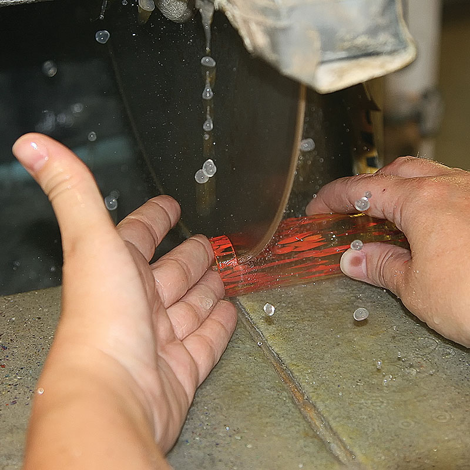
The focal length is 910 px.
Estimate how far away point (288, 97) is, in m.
0.572
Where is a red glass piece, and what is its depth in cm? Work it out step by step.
Position in the image: (300, 251)
Edges: (221, 274), (392, 224)
Apparent size = sqrt((392 - 221)^2 + (274 - 224)^2) = 178 px
Actual size: about 12.0 cm
Distance from the camera = focal length * actual size / apparent size = 910 * 12.0 / 178 = 61.3 cm
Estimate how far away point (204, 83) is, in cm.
65.8
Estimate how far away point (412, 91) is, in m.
0.698
